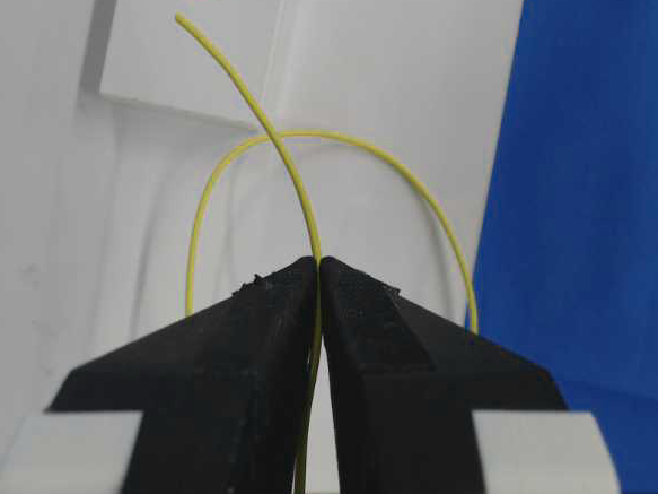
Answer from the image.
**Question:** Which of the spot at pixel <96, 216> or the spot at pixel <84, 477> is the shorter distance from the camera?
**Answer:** The spot at pixel <84, 477>.

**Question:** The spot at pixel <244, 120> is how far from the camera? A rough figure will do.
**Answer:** 25cm.

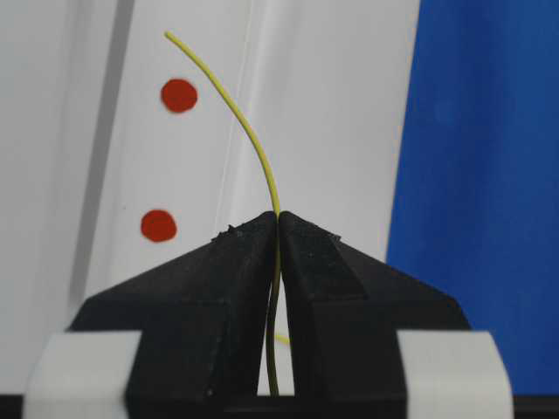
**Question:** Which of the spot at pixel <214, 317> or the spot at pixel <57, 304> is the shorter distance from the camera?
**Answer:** The spot at pixel <214, 317>.

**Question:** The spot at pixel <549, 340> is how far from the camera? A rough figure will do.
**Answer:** 28cm.

